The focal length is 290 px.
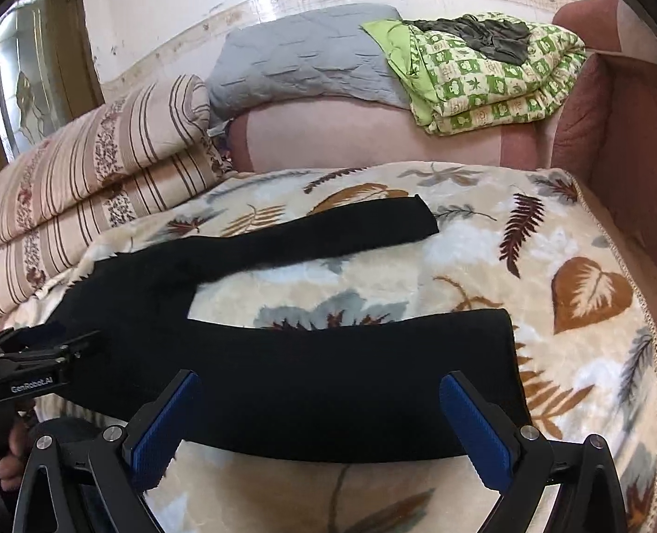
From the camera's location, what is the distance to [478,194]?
415 mm

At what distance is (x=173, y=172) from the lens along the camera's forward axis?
55.5 cm

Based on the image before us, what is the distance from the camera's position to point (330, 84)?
571mm

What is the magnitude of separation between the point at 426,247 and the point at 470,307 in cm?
11.2

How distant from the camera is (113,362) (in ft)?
0.766

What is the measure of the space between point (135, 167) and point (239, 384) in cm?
51.6

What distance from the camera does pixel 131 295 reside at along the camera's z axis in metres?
0.295

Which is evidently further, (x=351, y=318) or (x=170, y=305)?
(x=170, y=305)

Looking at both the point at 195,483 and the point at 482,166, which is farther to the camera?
the point at 482,166

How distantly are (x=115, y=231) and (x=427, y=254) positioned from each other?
57.1cm

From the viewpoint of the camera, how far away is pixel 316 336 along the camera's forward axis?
233mm

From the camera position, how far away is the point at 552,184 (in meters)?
0.429

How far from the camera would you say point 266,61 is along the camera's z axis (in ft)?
1.922

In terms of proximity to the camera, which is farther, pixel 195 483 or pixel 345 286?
pixel 345 286

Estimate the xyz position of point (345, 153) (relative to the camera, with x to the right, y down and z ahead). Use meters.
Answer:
(0.041, -0.270, 0.644)

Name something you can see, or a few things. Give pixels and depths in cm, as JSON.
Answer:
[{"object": "striped quilts", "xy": [94, 178], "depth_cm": 42.9}, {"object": "pants", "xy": [312, 378], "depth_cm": 20.2}]

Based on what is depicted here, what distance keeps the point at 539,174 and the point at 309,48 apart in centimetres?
59.6

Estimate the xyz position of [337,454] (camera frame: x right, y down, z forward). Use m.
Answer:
(0.007, 0.125, 0.162)
